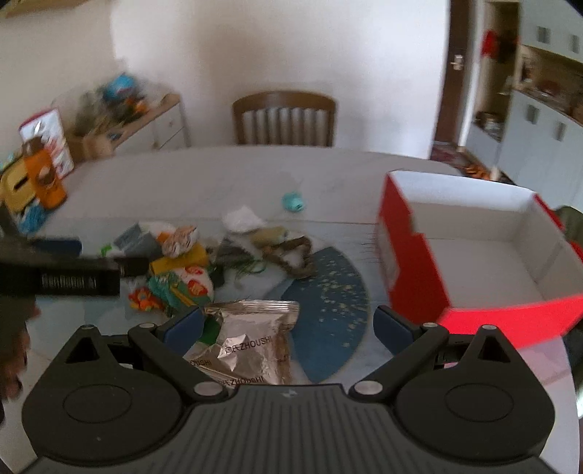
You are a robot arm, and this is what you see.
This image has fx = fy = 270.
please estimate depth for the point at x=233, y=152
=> 622 millimeters.
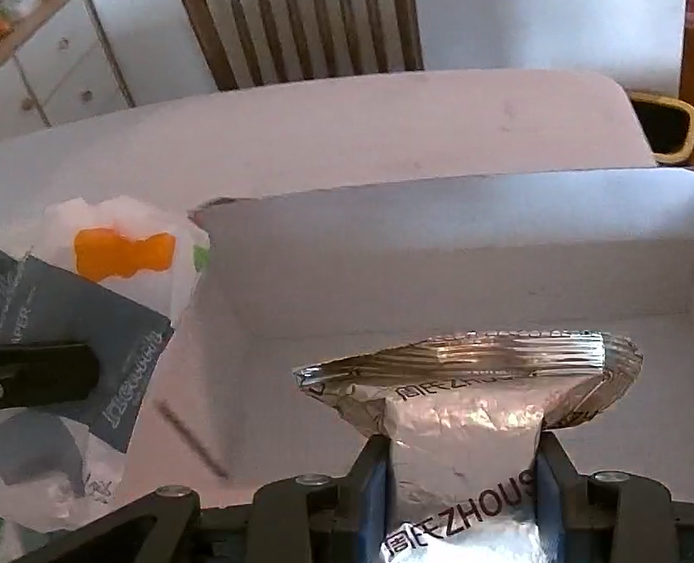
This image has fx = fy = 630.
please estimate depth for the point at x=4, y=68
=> 1024 millimeters.
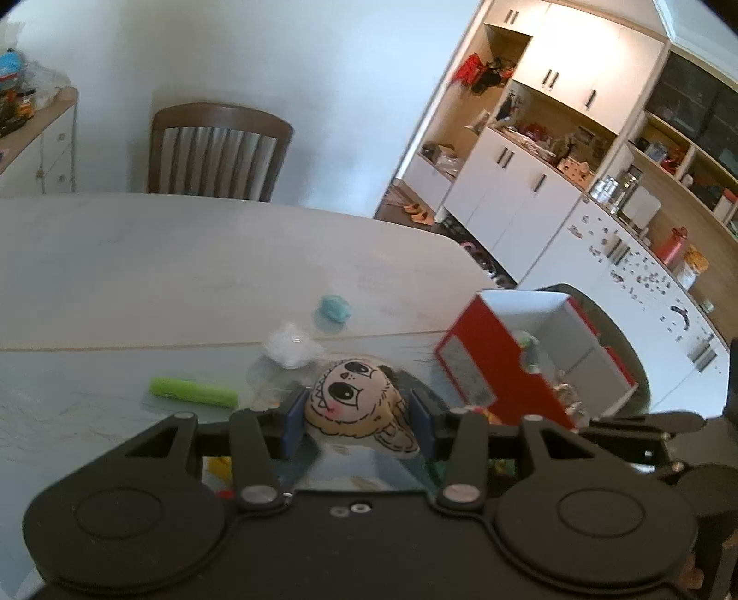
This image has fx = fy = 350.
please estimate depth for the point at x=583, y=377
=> 507 millimeters.
